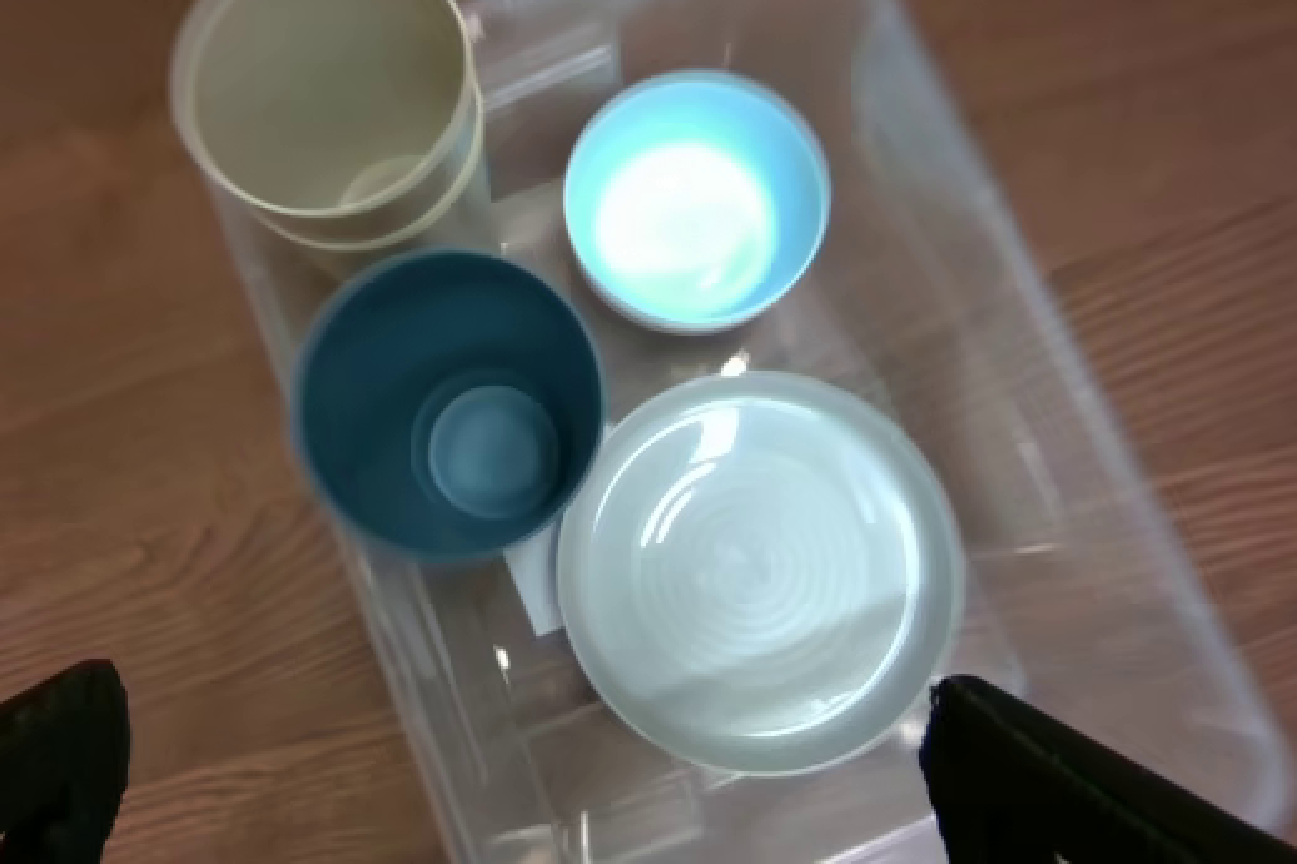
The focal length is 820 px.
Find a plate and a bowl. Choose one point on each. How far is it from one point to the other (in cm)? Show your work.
Plate: pixel (757, 577), depth ≈ 40.1 cm
Bowl: pixel (694, 194), depth ≈ 40.1 cm
Gap in the image plane ≈ 19.1 cm
Depth gap = 40.1 - 40.1 = 0.0 cm
Distance = √(gap in the image plane² + depth gap²) = √(19.1² + 0.0²) = 19.1 cm
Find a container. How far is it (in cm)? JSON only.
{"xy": [1132, 539], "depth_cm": 40.6}
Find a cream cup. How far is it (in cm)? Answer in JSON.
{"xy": [331, 88], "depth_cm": 31.1}
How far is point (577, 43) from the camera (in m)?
0.343
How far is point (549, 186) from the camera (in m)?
0.447
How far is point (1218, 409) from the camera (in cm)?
41.2
